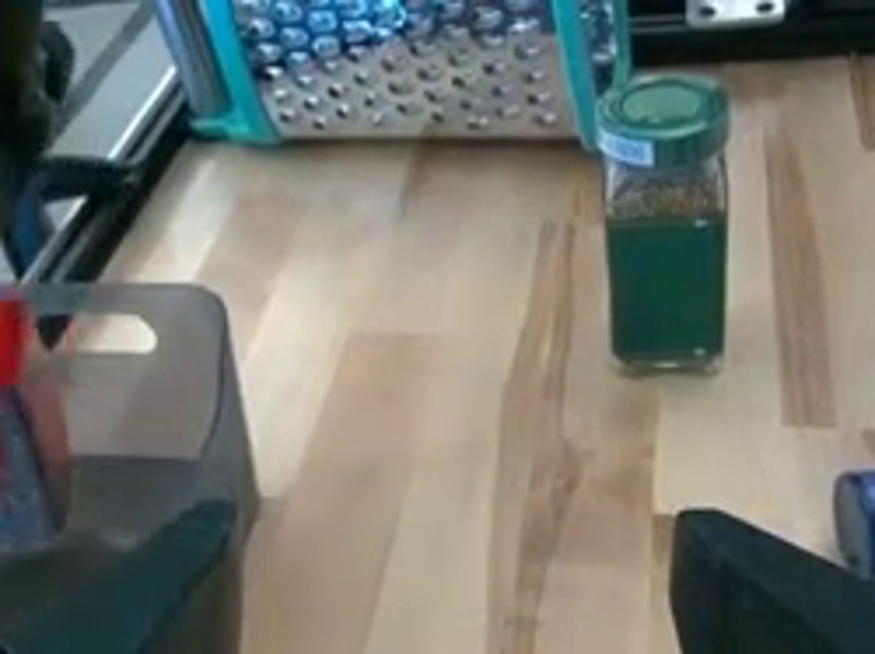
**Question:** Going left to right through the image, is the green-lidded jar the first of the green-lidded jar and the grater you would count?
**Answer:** no

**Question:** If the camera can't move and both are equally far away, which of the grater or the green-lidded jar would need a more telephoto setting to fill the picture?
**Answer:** the green-lidded jar

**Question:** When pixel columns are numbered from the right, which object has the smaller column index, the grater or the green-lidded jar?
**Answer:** the green-lidded jar

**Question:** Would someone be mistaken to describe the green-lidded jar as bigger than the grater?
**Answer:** yes

